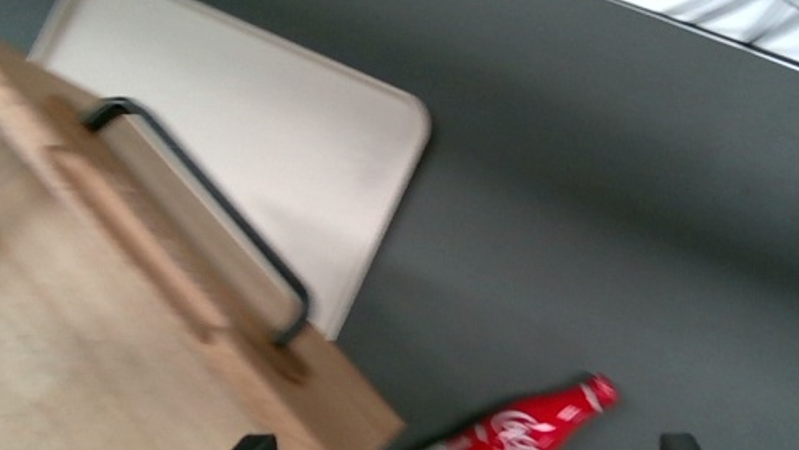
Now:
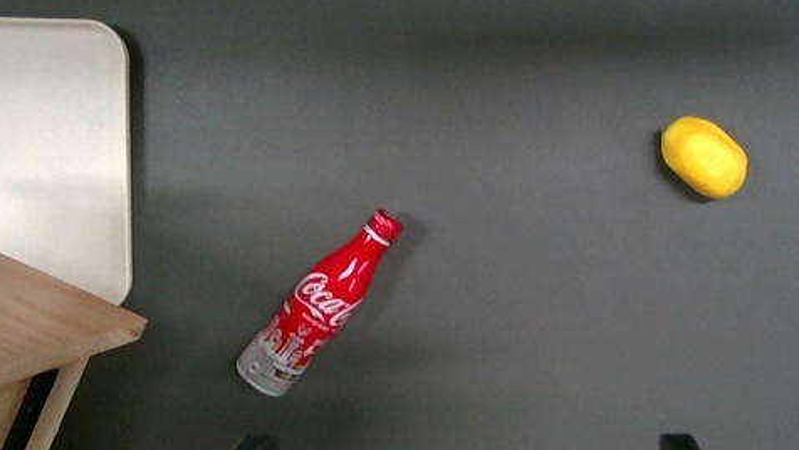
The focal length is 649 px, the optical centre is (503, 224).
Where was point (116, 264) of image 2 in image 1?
[324, 316]
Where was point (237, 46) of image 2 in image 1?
[524, 168]
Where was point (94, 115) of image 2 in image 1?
[367, 174]
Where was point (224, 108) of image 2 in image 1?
[488, 217]
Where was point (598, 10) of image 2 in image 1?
out of view
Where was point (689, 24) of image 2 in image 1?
out of view
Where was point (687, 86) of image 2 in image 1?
out of view
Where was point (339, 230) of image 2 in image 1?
[544, 374]
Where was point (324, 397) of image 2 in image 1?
out of view
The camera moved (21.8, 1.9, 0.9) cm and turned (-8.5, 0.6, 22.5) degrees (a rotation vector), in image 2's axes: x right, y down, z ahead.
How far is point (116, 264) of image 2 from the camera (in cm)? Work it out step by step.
Same point in image 1: (324, 316)
Lens distortion: small
With the camera's turn undone = (324, 316) rotated by (8.5, -0.6, -22.5) degrees = (350, 283)
Shift in x = 350 - 116 = 234 px
Pixels from centre = 350 - 503 = -153 px
Depth = (focal length * move right - pixels from centre * move ahead) / shift = (649 * 21.8 - (-153) * 0.9) / 234 = (14148.2 - (-137.7)) / 234 = 14285.9 / 234 = 61.1 cm
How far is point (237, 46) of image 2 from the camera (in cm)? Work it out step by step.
Same point in image 1: (524, 168)
Lens distortion: small
With the camera's turn undone = (524, 168) rotated by (8.5, -0.6, -22.5) degrees = (475, 69)
Shift in x = 475 - 237 = 238 px
Pixels from centre = 475 - 503 = -28 px
Depth = (focal length * move right - pixels from centre * move ahead) / shift = (649 * 21.8 - (-28) * 0.9) / 238 = (14148.2 - (-25.2)) / 238 = 14173.4 / 238 = 59.6 cm
